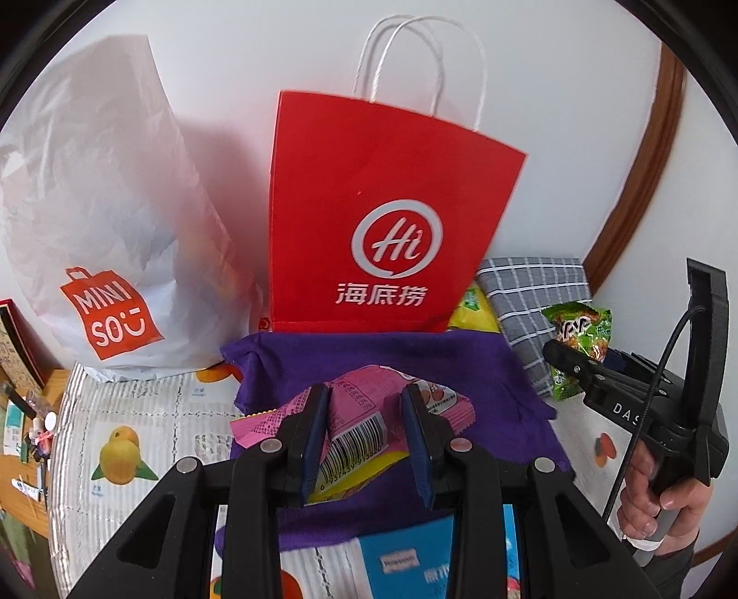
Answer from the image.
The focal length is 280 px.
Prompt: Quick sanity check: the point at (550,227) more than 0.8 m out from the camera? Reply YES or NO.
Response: NO

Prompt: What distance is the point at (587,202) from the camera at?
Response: 0.402 m

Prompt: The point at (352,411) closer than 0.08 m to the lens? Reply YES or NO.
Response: NO

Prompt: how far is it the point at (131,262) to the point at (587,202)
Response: 0.691 m

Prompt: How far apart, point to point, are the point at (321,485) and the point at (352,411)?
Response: 0.032 m

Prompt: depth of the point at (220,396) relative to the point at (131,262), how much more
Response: 0.115 m

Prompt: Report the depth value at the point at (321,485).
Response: 0.088 m

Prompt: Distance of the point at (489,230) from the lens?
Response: 0.260 m

